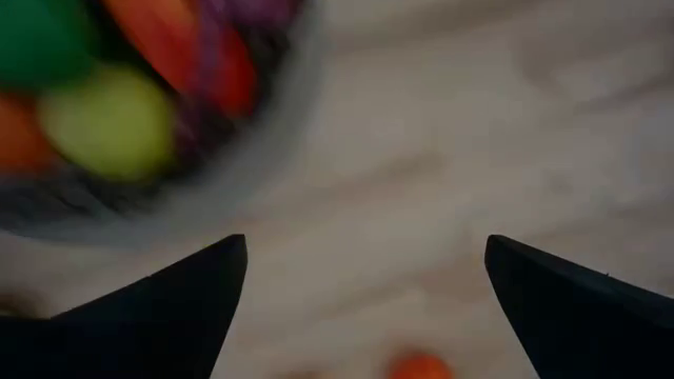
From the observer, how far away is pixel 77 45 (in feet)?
0.559

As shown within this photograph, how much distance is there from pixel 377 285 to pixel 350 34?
0.848ft

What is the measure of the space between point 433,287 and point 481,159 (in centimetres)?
15.4

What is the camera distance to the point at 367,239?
0.361m

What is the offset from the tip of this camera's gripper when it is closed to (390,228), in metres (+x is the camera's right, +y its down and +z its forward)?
(0.044, 0.020, 0.254)

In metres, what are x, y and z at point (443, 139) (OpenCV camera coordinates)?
(0.109, -0.056, 0.356)

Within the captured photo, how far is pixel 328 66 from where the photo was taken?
318 millimetres

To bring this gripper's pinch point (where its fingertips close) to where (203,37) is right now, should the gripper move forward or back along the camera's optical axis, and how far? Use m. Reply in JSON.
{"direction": "forward", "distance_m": 0.085}

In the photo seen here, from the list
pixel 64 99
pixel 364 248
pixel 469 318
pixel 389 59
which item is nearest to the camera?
pixel 64 99

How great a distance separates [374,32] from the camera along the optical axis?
0.321m

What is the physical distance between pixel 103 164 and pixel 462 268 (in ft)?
1.169

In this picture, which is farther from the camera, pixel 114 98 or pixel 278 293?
pixel 278 293

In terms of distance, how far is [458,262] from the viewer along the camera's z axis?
1.274ft

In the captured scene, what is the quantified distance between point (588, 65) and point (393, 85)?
0.229 meters

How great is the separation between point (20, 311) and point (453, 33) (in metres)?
0.483

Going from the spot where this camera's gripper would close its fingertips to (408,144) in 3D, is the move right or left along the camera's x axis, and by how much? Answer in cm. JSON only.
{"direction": "right", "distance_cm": 6.0}

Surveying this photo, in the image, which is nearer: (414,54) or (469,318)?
(414,54)

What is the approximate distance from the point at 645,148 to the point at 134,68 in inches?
21.19

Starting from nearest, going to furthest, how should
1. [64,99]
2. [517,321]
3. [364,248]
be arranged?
1. [517,321]
2. [64,99]
3. [364,248]

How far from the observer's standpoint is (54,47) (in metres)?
0.163

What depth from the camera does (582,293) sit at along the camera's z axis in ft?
0.230

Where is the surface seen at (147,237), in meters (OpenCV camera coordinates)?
(-0.178, 0.042, 0.315)

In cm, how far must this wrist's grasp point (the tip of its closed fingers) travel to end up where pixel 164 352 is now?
6.4

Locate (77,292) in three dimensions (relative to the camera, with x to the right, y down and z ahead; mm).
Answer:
(-243, 92, 313)

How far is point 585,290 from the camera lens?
2.75 inches

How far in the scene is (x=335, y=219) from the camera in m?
0.349
